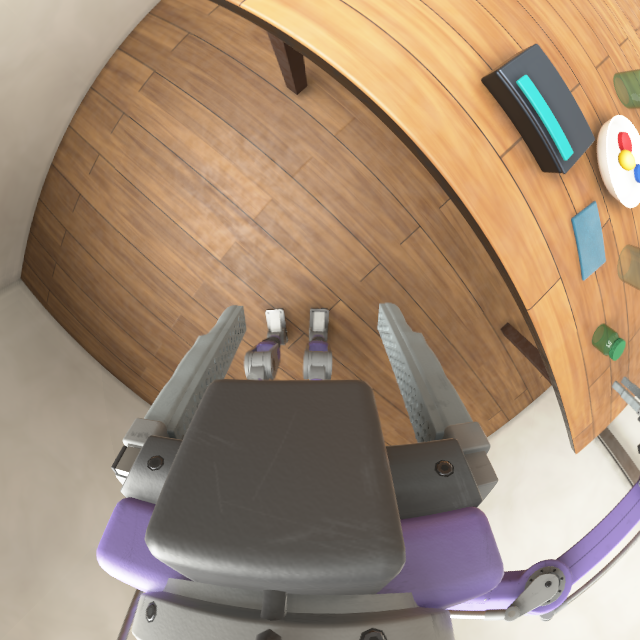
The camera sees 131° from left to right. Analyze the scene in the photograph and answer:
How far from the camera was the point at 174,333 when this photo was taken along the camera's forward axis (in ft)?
4.380

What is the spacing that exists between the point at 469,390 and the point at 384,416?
55.1cm

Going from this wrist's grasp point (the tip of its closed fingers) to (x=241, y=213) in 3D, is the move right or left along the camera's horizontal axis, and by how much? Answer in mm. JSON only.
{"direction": "left", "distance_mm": 321}

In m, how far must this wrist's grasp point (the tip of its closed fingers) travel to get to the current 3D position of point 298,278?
1.061

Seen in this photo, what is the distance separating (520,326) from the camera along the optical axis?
1.317 m

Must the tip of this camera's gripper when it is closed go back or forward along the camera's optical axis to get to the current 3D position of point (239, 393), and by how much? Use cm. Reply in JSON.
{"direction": "back", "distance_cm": 12.2}

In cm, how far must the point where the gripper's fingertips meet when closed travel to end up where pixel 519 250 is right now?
40.7

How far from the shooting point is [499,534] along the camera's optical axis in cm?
113.6

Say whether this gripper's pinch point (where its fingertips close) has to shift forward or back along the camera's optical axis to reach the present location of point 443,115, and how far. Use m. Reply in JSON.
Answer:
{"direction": "forward", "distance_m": 0.121}

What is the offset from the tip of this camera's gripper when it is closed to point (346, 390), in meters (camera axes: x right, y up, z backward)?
(0.010, -0.014, 0.121)

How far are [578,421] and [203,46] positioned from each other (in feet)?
6.610

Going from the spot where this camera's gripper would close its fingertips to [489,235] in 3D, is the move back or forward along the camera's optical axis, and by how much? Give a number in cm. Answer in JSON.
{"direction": "forward", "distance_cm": 19.7}

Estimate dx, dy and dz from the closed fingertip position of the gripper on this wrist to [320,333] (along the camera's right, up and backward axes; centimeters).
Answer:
(0.8, -6.2, -107.2)

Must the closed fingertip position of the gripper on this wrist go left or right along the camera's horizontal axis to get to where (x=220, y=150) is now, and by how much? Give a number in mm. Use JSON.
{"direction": "left", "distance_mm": 402}

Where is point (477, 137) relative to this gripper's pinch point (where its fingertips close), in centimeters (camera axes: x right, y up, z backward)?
(23.2, 26.0, -13.1)

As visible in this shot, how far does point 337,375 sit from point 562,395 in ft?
3.512

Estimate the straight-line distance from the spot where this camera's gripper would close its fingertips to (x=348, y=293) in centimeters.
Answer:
108.7

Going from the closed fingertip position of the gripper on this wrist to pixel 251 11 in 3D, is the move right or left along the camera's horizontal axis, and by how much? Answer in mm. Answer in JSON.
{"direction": "left", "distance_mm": 92}

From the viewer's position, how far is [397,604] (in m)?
0.026

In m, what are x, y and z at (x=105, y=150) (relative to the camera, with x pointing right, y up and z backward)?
(-1.033, 0.817, -0.897)
